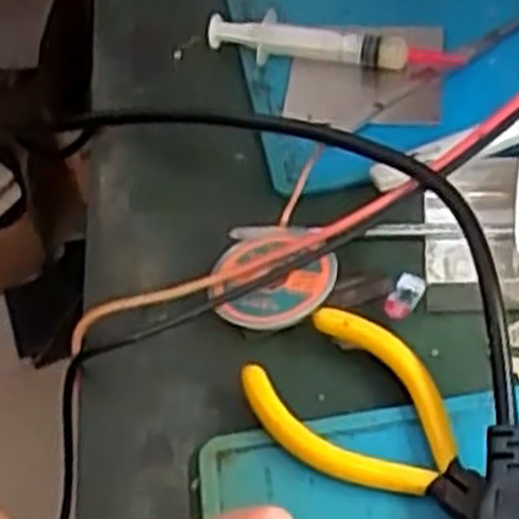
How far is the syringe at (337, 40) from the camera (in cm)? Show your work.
Endpoints: (206, 34), (467, 58)
Actual size ≈ 11.6 cm
Size in pixels = √((467 - 206)² + (58 - 34)²) = 262 px
Focal length ≈ 980 px
Depth = focal length · actual size / size in pixels = 980 · 11.6 / 262 = 43.4 cm
